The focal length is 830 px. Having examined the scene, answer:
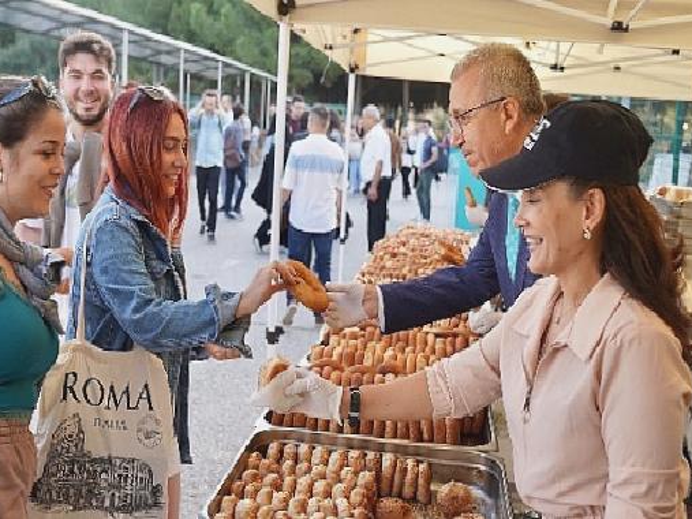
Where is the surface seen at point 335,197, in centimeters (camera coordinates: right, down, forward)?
(-11, -61, 813)

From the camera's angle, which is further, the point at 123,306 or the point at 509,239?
the point at 509,239

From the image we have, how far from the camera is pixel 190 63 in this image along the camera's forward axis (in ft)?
64.3

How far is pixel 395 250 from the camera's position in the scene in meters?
6.72

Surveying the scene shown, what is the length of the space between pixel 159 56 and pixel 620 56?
10664 mm

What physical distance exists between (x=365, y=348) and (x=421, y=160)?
490 inches

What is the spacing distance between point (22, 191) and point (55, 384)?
52 cm

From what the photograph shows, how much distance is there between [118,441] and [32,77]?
0.99 m

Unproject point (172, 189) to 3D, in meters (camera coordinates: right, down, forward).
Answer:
(-0.53, -0.22, 2.55)

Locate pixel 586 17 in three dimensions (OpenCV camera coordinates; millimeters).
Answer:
(1212, -1222, 4187)

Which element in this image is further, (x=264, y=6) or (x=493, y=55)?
(x=264, y=6)

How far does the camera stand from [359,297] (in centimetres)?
288

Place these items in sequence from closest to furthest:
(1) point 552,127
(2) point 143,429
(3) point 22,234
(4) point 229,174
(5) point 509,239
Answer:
(1) point 552,127
(2) point 143,429
(5) point 509,239
(3) point 22,234
(4) point 229,174

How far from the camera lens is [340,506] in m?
2.33

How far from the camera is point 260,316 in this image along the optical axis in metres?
8.01

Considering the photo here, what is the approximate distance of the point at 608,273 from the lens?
63.4 inches

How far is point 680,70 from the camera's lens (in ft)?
26.9

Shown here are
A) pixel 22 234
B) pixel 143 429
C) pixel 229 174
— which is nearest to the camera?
pixel 143 429

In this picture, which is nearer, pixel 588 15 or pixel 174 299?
pixel 174 299

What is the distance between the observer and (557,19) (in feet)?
14.0

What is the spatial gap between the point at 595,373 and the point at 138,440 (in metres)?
1.30

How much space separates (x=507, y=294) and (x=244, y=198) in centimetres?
1548

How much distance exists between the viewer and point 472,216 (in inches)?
256
